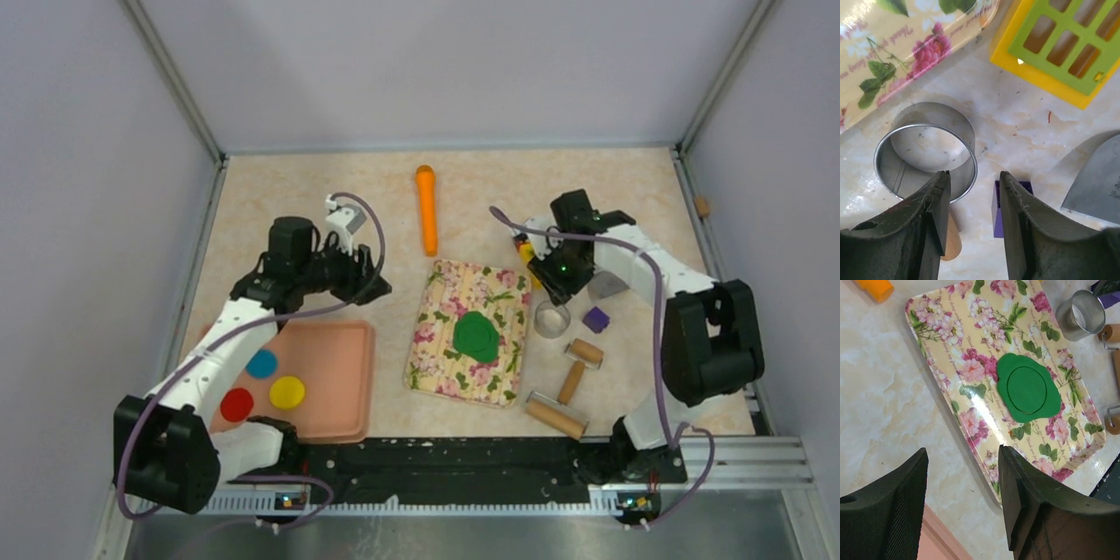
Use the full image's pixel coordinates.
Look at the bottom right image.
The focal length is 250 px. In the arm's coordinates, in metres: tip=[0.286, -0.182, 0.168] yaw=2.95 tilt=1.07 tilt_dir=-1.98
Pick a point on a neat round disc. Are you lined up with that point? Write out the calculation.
Neat round disc: at (1026, 386)
Where the gripper would land if lowered vertically: (918, 456)
Gap right in the image: about 0.143 m
Gap up in the image: about 0.096 m
Image right, in the arm's axes = (cos(yaw), sin(yaw)) = (cos(2.95), sin(2.95)) = (-0.982, 0.190)
Image up, in the arm's axes = (-sin(yaw), cos(yaw)) = (-0.190, -0.982)
Move = gap right * image right + gap up * image up = 0.143 * (-0.982, 0.190) + 0.096 * (-0.190, -0.982) = (-0.159, -0.067) m
New position = tip + move = (0.286, -0.182) + (-0.159, -0.067) = (0.127, -0.249) m
Distance to move = sqrt((-0.159)^2 + (-0.067)^2) = 0.173 m
Lined up (within 0.02 m)? 0.173 >= 0.02, so no
